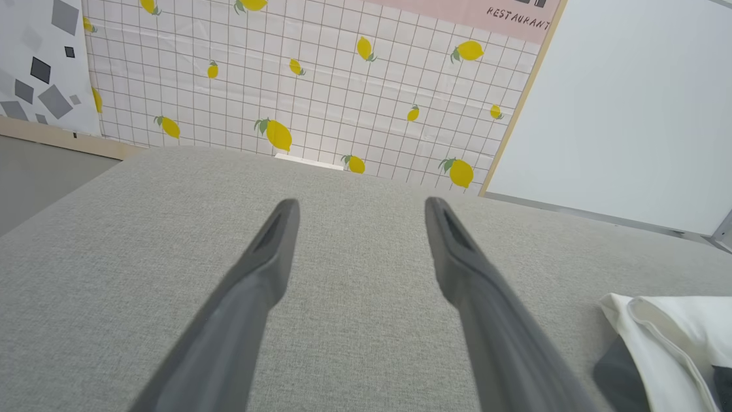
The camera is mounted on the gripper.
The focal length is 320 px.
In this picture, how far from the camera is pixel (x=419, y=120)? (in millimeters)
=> Maybe 949 mm.
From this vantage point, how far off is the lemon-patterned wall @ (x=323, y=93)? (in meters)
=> 0.902 m, roughly.
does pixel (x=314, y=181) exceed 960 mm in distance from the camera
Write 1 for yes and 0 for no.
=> 0
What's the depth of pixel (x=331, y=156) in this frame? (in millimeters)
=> Close to 1006 mm.
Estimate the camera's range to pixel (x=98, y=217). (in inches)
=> That's 11.9 in.
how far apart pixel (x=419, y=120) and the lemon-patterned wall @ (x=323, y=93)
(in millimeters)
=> 294 mm or so.
